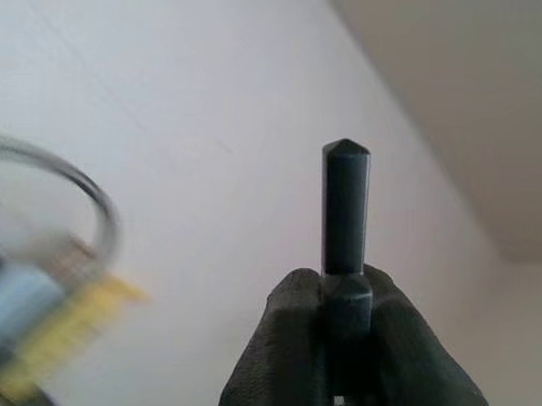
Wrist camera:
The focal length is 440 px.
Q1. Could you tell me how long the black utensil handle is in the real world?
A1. 24 millimeters

